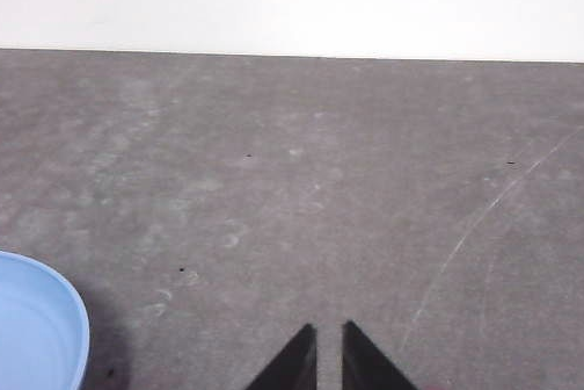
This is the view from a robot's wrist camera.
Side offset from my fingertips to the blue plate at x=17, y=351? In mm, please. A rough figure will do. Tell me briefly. Roughly 159 millimeters to the left.
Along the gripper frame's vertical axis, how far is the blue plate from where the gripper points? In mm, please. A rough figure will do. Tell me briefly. Jog 90 millimeters down.
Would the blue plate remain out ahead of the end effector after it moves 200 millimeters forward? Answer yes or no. no
